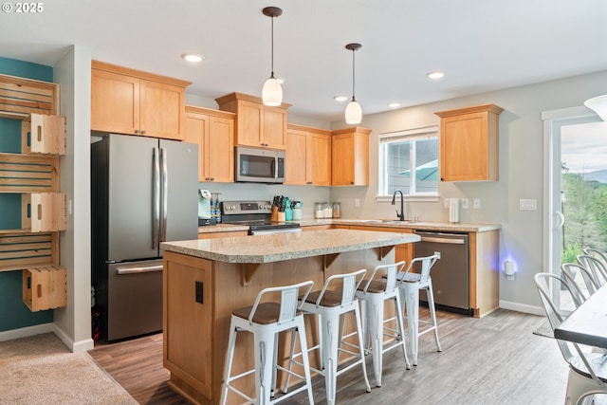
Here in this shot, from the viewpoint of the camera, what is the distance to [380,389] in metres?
2.51

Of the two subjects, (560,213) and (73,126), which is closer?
(73,126)

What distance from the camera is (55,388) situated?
2.54 m

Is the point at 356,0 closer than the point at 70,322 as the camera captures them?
Yes

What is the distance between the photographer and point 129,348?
324 centimetres

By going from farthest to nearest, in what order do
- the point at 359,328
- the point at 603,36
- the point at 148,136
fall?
the point at 148,136 → the point at 603,36 → the point at 359,328

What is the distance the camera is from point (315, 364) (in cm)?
276

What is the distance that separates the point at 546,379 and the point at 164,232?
126 inches

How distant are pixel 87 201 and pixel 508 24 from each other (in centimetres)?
351

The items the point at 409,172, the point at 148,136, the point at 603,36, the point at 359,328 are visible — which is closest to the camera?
the point at 359,328

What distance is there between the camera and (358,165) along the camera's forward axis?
5758 mm

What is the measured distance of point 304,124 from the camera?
19.9 feet

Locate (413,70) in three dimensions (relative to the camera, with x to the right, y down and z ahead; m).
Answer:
(1.07, -1.28, 3.83)

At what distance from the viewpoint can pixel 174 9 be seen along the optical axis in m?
2.61

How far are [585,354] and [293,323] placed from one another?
54.3 inches

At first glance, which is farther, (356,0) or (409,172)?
(409,172)

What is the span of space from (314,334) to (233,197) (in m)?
2.76

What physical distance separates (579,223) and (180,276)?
394cm

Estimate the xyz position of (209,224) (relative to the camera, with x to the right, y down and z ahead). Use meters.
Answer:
(-1.09, 0.25, 4.57)

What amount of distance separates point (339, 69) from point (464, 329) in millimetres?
2740

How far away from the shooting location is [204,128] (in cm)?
445

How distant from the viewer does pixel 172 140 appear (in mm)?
3859

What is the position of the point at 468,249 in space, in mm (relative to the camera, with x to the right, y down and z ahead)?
(1706, 492, 4098)
